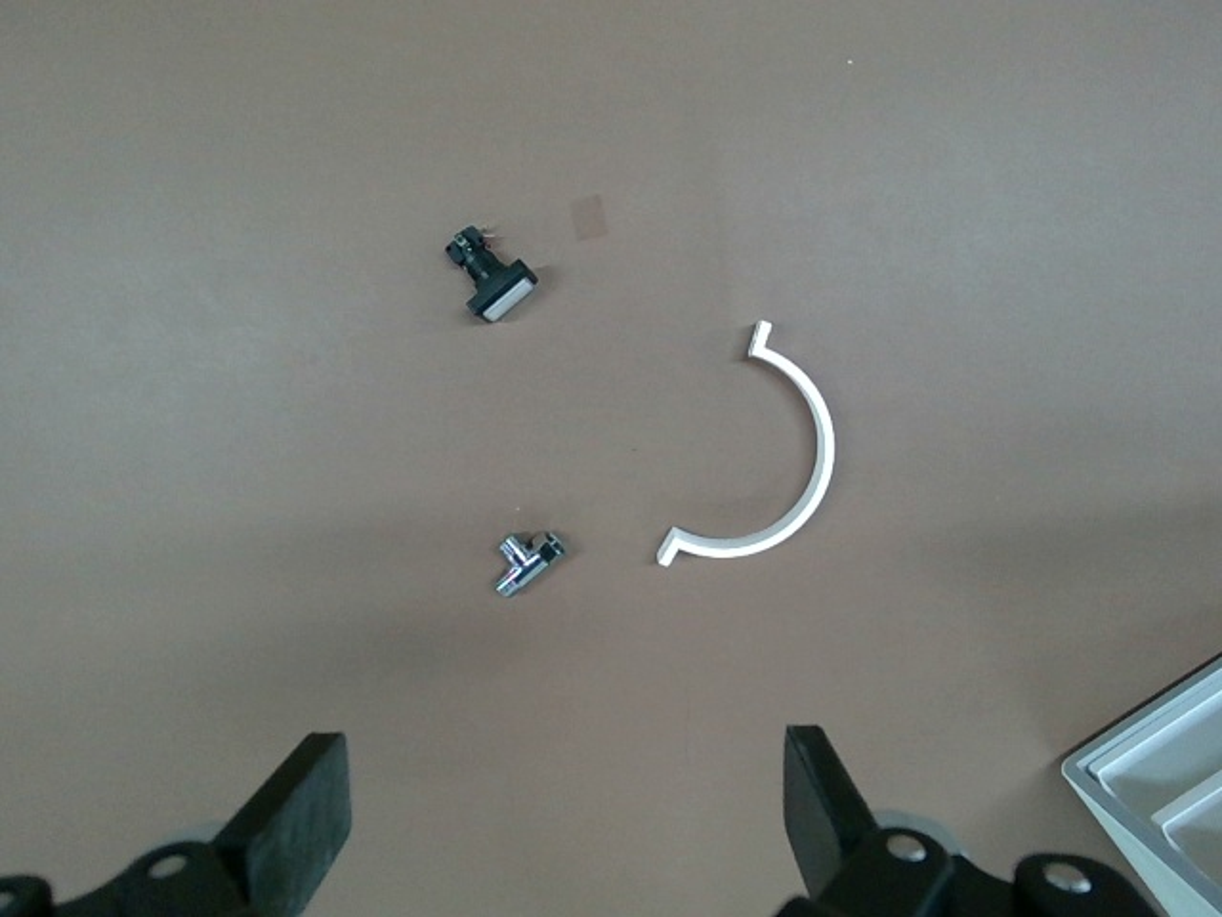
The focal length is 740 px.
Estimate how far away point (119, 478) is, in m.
0.579
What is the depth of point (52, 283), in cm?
56.0
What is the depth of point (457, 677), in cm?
59.4
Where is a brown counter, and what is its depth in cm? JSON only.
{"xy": [230, 153], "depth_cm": 54.3}
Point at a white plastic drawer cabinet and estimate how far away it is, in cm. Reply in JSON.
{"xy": [1156, 784], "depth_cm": 56.0}
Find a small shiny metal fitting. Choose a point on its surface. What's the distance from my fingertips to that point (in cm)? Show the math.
Where the fingertips would meet: pixel (570, 746), depth: about 16.4 cm
Small shiny metal fitting: pixel (524, 562), depth: about 56.5 cm
Ahead = object depth - fingertip depth = 56.5 - 16.4 = 40.1 cm
Right of the fingertips: about -6.0 cm
Down from the fingertips: about 1.1 cm
Total distance = sqrt(ahead^2 + right^2 + down^2) = sqrt(40.1^2 + (-6.0)^2 + 1.1^2) = 40.6 cm
